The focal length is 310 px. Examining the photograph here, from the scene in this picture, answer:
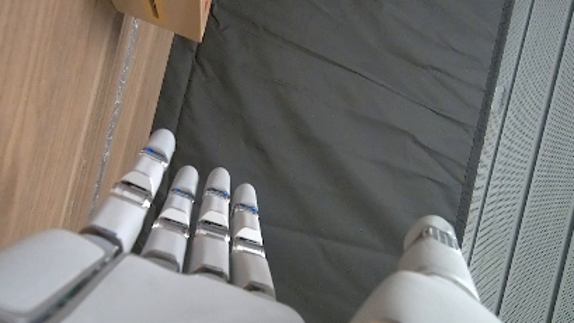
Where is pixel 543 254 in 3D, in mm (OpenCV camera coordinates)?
(1119, 391, 1497)

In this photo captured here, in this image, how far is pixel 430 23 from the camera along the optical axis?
0.915 meters

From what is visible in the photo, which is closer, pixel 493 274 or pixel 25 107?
pixel 25 107

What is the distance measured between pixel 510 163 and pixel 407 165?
3.960ft

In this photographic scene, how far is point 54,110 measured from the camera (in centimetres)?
22.8

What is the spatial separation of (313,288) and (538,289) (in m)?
1.265

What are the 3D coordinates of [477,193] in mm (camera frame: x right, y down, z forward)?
(1019, 171, 1830)

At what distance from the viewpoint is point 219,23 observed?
0.707 metres

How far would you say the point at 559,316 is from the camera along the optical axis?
1368 mm

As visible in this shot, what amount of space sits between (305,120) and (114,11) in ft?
1.664

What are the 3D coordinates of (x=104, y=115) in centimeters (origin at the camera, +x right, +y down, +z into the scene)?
(-20.6, -4.8, 33.6)

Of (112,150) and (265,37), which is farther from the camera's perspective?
(265,37)

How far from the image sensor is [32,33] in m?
0.186

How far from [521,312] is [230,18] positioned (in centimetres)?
167.0

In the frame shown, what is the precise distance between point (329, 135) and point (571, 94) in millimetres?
1468

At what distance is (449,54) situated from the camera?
3.064ft

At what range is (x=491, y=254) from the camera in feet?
5.508

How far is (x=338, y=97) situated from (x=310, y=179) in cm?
19.7

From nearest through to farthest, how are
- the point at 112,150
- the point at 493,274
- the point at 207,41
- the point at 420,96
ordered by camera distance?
1. the point at 112,150
2. the point at 207,41
3. the point at 420,96
4. the point at 493,274

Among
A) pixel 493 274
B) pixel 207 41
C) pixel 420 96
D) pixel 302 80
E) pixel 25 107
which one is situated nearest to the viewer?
pixel 25 107

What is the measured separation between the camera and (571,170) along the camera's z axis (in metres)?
1.529

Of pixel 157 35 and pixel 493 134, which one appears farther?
pixel 493 134

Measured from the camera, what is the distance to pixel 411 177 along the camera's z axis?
2.844 feet
